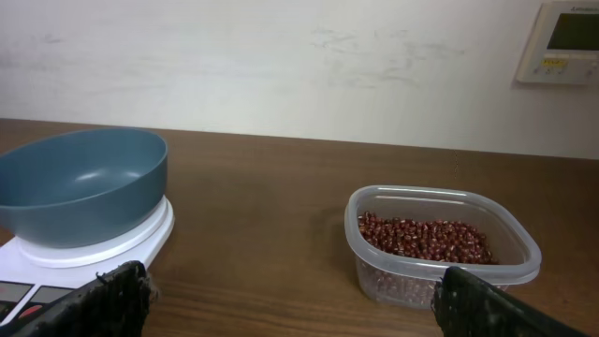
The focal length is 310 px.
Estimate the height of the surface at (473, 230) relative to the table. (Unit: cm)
4.7
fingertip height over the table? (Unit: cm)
17.6
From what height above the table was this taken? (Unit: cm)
25.2
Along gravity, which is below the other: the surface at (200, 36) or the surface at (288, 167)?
surface at (288, 167)
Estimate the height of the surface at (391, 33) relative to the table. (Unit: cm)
20.9
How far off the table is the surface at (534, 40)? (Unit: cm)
21.0
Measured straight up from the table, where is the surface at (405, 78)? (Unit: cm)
13.5
